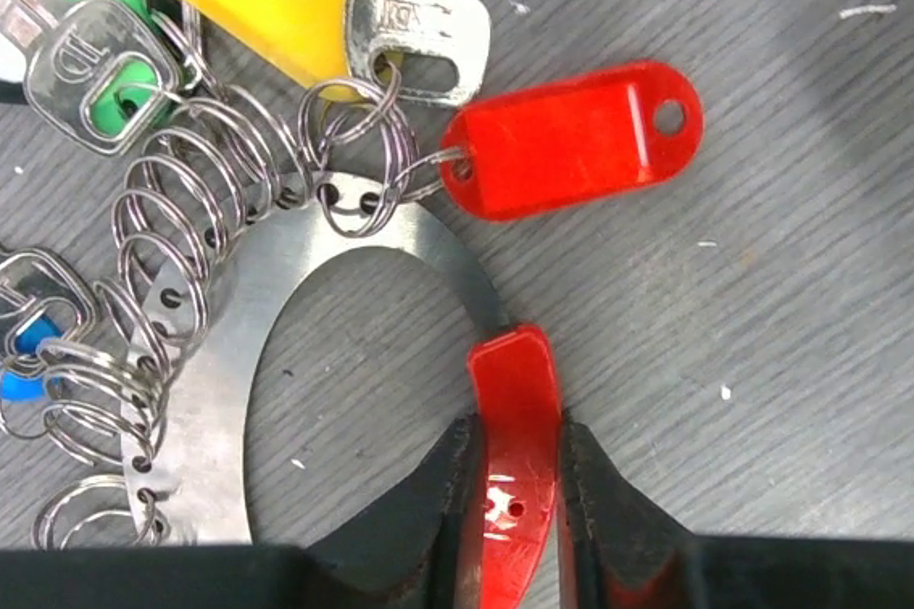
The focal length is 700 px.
real length of the red-tagged key seen at (x=573, y=140) (centimeters):
4.9
measured depth of the red-tagged key seen at (x=573, y=140) (centimeters):
12.6
the red-tagged key seen at (x=573, y=140)_width (centimeters):
2.1
